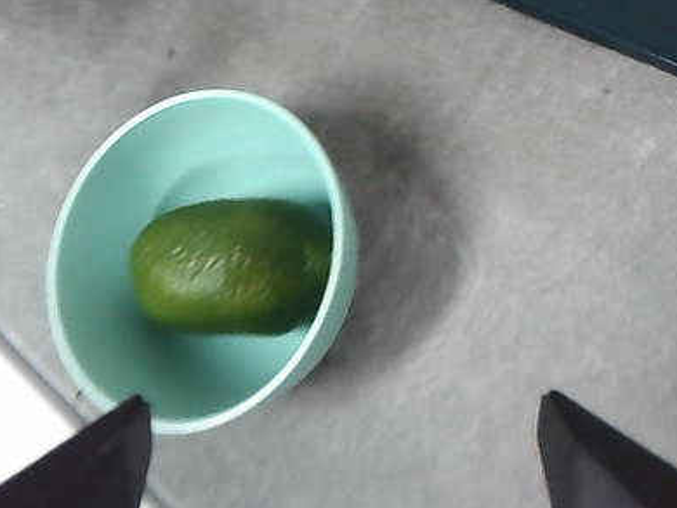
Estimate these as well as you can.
1. Say the avocado is blown leftward. Does it drift toward the edge or the middle of the image?
(A) the middle
(B) the edge
B
2. Of two statements, 'the avocado is left of the centre' and 'the avocado is right of the centre', which is true, the first or the second?
(A) the second
(B) the first
B
